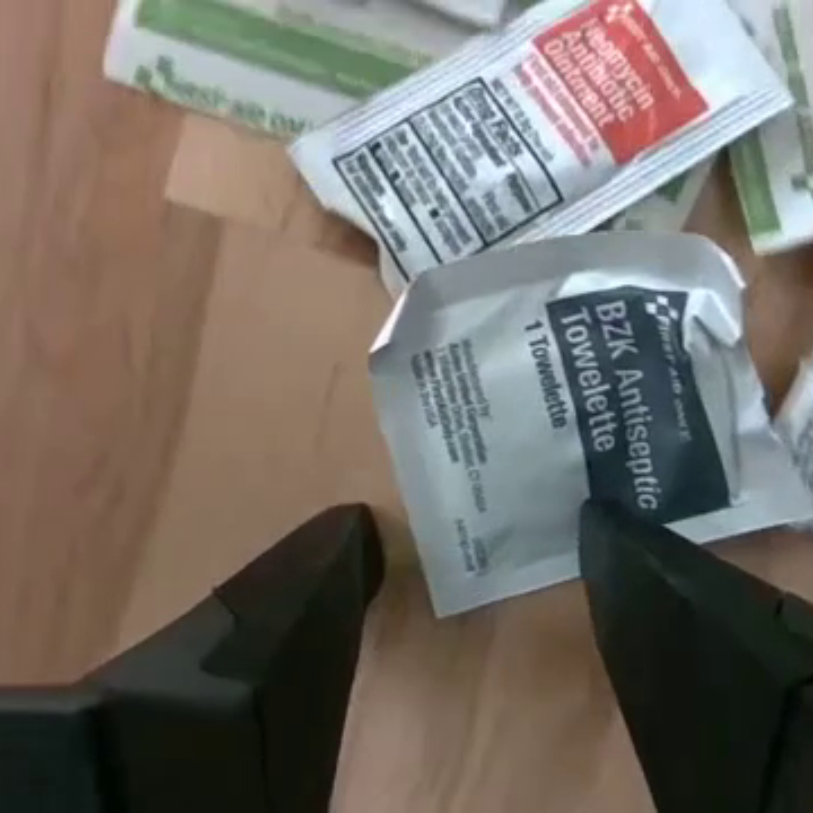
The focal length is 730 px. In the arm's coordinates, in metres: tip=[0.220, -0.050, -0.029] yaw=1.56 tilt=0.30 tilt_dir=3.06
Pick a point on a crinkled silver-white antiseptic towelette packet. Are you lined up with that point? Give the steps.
Crinkled silver-white antiseptic towelette packet: at (581, 407)
Going straight down, the gripper lands at: (480, 540)
Gap right in the image: about 0.010 m
Gap up in the image: about 0.020 m
Image right, in the arm's axes = (cos(yaw), sin(yaw)) = (cos(1.56), sin(1.56)) = (0.011, 1.000)
Image up, in the arm's axes = (-sin(yaw), cos(yaw)) = (-1.000, 0.011)
Move = gap right * image right + gap up * image up = 0.010 * (0.011, 1.000) + 0.020 * (-1.000, 0.011) = (-0.020, 0.010) m
Goal = tip + move = (0.220, -0.050) + (-0.020, 0.010) = (0.200, -0.040) m
Length of the move = sqrt((-0.020)^2 + 0.010^2) = 0.022 m
Lined up (within 0.02 m)? 0.022 >= 0.02, so no
